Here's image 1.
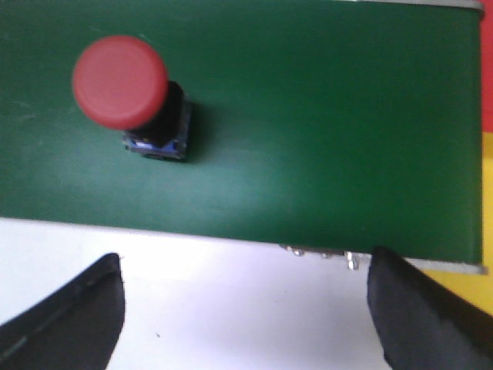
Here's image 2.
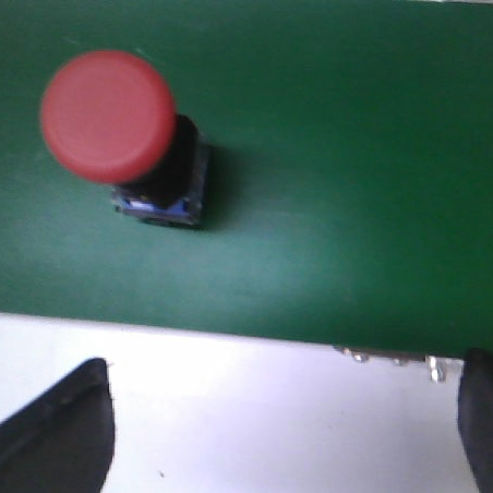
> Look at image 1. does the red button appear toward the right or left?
Left
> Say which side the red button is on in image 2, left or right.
Left
